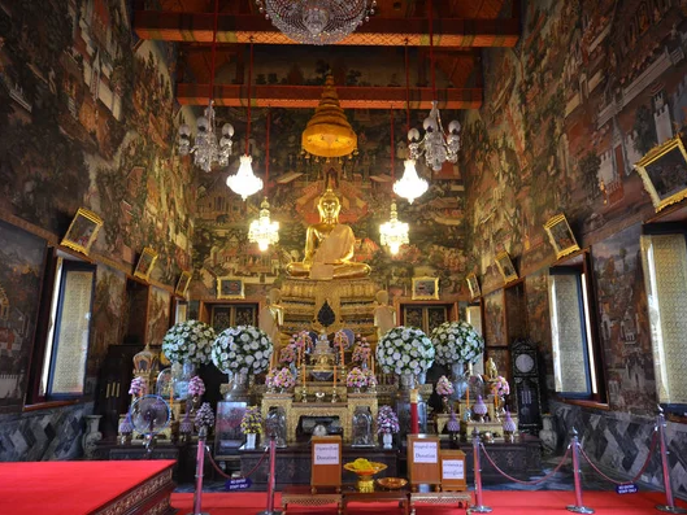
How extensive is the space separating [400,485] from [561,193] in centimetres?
561

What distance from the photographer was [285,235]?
13.2m

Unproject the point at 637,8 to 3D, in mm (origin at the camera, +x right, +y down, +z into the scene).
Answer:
(3370, -2861, 5371)

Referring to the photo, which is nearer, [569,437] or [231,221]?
[569,437]

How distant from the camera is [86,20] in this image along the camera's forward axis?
724 centimetres

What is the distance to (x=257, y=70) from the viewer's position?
541 inches

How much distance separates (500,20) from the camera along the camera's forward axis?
9459 mm

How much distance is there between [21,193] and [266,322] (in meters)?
3.75

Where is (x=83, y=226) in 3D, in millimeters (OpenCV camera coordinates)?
(-3679, -442, 6824)

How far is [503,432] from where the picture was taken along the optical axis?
5965 millimetres

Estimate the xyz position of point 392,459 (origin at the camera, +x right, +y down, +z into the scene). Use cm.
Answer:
(55, 226, 529)

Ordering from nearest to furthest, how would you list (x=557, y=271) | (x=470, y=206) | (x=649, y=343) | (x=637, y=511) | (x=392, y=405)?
(x=637, y=511)
(x=649, y=343)
(x=392, y=405)
(x=557, y=271)
(x=470, y=206)

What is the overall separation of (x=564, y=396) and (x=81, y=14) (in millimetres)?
9298

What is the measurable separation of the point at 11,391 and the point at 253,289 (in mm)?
7561

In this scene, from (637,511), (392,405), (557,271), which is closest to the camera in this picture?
(637,511)

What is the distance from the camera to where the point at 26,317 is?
5.78 metres

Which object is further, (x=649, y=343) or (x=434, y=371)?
(x=434, y=371)

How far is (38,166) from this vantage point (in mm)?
5998

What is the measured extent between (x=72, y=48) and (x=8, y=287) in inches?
140

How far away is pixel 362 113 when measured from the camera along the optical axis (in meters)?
13.8

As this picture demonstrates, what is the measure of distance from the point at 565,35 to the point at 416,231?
661cm

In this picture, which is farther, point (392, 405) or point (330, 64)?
point (330, 64)

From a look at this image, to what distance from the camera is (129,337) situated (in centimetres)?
929
